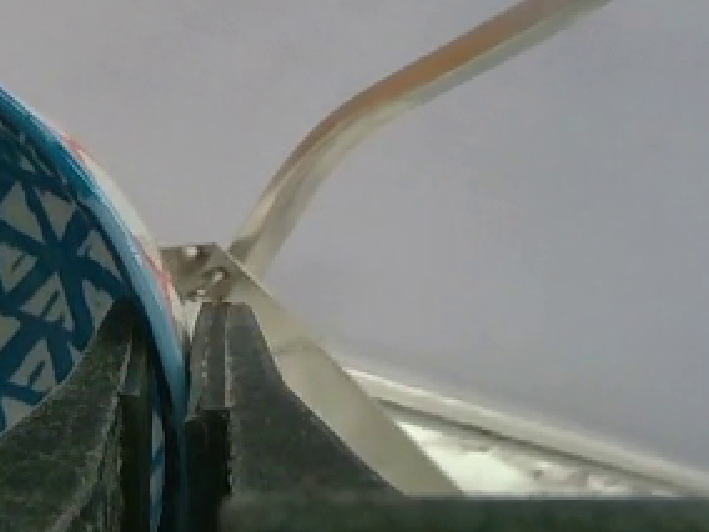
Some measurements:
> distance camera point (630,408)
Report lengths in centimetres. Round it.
61 centimetres
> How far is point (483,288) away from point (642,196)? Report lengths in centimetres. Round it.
9 centimetres
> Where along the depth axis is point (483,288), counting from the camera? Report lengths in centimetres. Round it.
52 centimetres
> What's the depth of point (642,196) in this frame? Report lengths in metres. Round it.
0.52 metres
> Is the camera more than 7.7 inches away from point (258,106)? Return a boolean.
true
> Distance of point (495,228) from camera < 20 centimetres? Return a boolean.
false
